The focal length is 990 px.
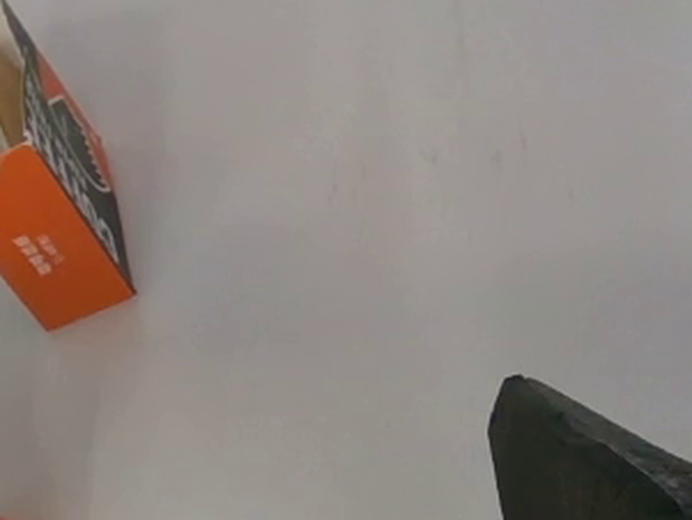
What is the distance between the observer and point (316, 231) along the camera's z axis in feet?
1.777

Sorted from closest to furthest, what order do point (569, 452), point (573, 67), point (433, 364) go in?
1. point (569, 452)
2. point (433, 364)
3. point (573, 67)

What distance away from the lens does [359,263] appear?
52.5 cm

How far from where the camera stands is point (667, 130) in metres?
0.552

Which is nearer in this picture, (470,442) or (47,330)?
(470,442)

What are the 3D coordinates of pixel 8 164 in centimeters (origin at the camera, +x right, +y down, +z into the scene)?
(-15.0, -4.2, 42.6)

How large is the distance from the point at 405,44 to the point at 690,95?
0.165 m

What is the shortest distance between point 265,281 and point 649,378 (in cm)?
19.3

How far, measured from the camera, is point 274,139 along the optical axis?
0.588 metres

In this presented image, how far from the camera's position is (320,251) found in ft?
1.748

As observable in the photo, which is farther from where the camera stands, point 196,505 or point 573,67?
point 573,67

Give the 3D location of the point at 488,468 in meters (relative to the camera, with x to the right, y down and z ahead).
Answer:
(0.061, 0.092, 0.447)

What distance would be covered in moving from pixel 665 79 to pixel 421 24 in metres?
0.148

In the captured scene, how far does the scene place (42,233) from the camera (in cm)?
46.6

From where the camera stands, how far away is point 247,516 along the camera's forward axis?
447 mm

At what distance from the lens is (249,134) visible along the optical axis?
593 mm

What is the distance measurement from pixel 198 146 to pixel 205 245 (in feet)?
0.253

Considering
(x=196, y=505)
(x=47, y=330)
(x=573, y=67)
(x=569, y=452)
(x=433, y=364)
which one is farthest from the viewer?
(x=573, y=67)

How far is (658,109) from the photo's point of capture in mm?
561

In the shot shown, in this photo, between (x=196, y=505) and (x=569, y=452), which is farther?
(x=196, y=505)

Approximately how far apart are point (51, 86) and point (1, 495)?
222 mm

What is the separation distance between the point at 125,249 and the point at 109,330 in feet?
0.174

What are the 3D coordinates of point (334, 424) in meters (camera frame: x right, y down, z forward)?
(-0.007, 0.078, 0.470)
